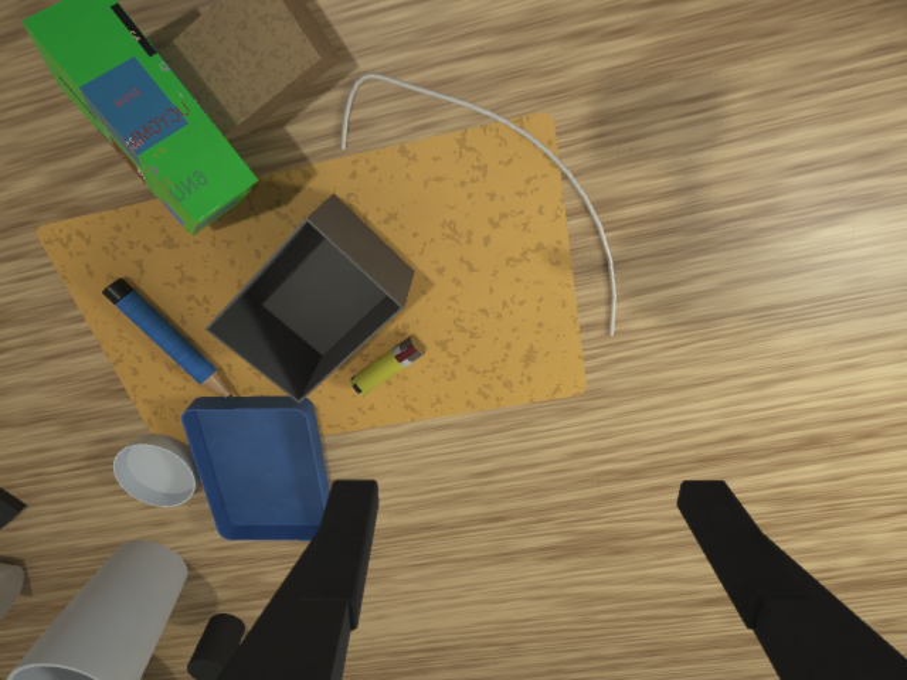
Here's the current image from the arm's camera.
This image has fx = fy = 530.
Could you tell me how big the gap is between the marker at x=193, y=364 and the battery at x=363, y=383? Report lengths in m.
0.10
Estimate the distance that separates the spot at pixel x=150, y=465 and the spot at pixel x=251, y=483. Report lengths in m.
0.09
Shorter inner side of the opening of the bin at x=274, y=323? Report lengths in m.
0.08
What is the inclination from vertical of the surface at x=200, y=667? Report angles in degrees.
89
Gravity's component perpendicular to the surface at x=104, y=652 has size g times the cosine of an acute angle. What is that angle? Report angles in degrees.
87
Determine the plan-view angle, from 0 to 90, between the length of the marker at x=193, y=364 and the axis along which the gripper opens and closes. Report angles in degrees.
54
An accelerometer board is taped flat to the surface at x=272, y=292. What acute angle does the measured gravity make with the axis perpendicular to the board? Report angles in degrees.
0
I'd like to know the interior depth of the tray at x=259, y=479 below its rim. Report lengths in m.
0.02
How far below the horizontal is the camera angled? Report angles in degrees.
63
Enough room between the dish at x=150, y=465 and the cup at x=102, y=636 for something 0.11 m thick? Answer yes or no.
no
